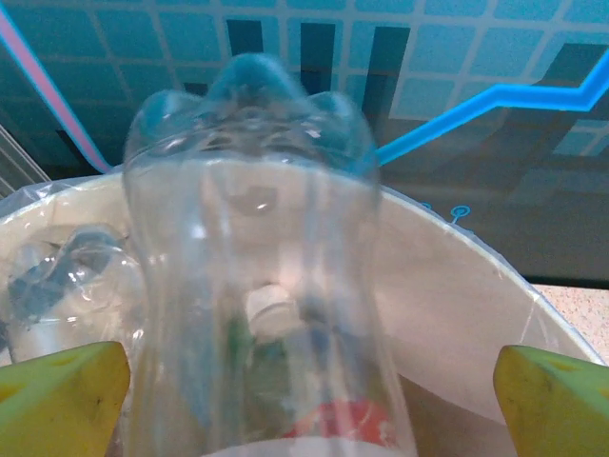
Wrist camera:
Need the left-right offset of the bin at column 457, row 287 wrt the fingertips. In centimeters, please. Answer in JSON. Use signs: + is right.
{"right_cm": 5.6}

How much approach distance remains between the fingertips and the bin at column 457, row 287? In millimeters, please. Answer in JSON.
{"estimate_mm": 49}

